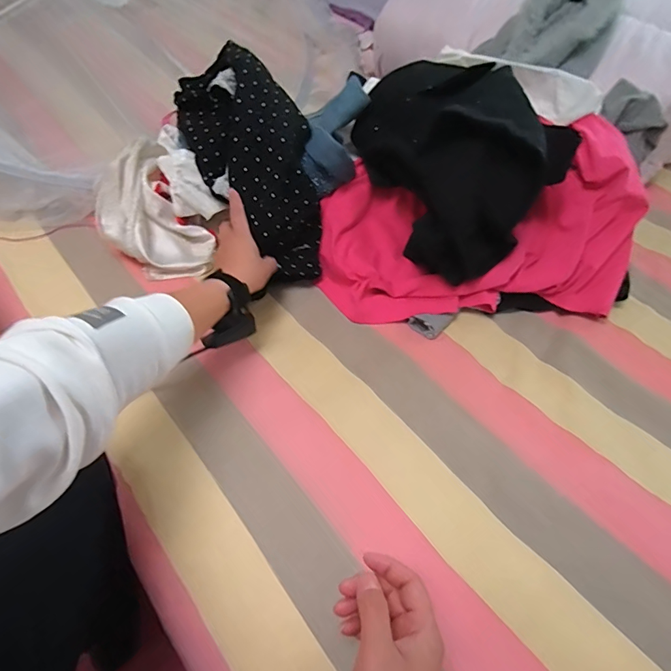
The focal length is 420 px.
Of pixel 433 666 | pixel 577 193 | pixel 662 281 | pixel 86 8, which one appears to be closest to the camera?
pixel 433 666

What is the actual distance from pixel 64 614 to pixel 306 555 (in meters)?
0.308

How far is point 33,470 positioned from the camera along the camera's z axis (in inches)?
10.87

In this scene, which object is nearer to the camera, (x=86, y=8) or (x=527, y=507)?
(x=527, y=507)

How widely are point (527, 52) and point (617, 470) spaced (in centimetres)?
72.5

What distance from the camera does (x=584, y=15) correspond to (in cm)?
73.7

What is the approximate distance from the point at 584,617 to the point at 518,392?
262 millimetres

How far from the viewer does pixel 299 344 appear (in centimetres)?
63.9

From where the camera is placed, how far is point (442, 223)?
0.588 metres

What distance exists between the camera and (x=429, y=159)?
0.577 m

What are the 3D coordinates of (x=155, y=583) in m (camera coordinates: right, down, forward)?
(-0.200, 0.277, 0.472)

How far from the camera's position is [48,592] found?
1.631 ft

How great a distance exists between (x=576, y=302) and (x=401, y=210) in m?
0.316

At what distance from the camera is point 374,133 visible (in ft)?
2.245

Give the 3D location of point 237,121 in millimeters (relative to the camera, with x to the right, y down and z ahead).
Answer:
(-142, -311, 614)

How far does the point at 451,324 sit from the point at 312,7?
3.622ft

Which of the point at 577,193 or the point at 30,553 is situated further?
the point at 577,193

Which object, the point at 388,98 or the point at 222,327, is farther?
the point at 388,98

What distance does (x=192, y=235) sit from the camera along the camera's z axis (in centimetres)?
71.5

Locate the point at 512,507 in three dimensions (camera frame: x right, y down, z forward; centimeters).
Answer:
(20.8, 20.2, 49.7)

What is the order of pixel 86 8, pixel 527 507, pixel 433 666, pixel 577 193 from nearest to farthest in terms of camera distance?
pixel 433 666 → pixel 527 507 → pixel 577 193 → pixel 86 8

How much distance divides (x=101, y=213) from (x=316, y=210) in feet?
1.081

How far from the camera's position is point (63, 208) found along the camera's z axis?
74.1 cm
